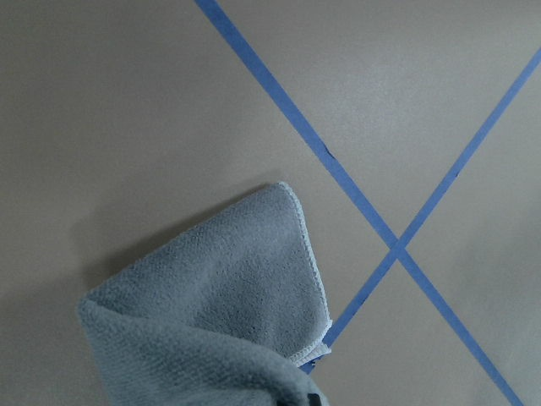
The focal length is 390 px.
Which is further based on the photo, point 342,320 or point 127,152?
point 342,320

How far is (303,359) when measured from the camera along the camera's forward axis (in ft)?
0.853

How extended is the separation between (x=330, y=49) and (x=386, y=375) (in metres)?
0.248

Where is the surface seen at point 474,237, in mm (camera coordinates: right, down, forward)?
(176, 28, 338)

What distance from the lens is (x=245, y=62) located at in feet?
0.770

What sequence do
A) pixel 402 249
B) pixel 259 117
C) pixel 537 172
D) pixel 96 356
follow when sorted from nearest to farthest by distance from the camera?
1. pixel 96 356
2. pixel 259 117
3. pixel 402 249
4. pixel 537 172

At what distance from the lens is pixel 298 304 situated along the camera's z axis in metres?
0.249

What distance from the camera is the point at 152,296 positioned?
189 millimetres

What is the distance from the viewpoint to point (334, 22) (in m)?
0.258

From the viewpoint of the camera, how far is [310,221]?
26.5 cm

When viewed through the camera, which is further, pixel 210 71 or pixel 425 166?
pixel 425 166

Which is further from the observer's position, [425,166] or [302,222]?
[425,166]

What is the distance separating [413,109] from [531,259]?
0.677 ft

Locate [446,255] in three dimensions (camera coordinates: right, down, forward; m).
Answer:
(0.146, 0.042, 0.325)

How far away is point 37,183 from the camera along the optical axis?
195 mm

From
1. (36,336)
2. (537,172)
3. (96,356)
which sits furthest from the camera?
(537,172)

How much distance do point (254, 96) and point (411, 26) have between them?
0.138m

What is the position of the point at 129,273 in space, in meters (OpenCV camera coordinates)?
(-0.068, 0.033, 0.189)

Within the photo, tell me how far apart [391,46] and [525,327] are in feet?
0.993

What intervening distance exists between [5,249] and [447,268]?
1.017 feet

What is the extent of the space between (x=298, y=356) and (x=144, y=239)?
0.123 meters

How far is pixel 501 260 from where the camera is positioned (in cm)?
35.7

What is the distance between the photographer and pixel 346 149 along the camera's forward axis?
272 millimetres
